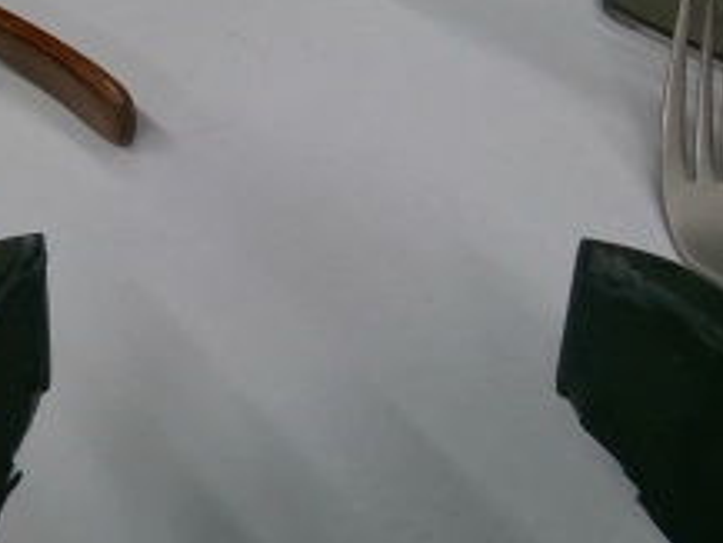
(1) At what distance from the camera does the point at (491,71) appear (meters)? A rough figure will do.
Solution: 0.18
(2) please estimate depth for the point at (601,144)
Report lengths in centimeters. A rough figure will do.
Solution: 17
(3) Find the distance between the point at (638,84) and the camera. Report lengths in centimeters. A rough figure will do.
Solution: 18
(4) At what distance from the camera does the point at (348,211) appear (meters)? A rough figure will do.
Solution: 0.16
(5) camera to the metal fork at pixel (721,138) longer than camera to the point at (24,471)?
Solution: Yes
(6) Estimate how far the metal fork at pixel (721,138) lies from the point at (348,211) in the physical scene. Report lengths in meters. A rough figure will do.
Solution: 0.09
